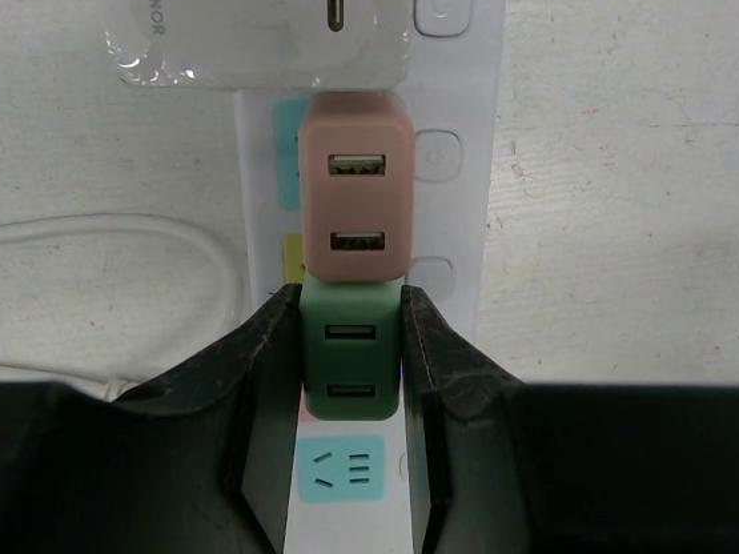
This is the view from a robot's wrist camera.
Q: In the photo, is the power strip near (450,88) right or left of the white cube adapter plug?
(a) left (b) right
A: b
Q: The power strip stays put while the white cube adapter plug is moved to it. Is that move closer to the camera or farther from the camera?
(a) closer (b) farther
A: b
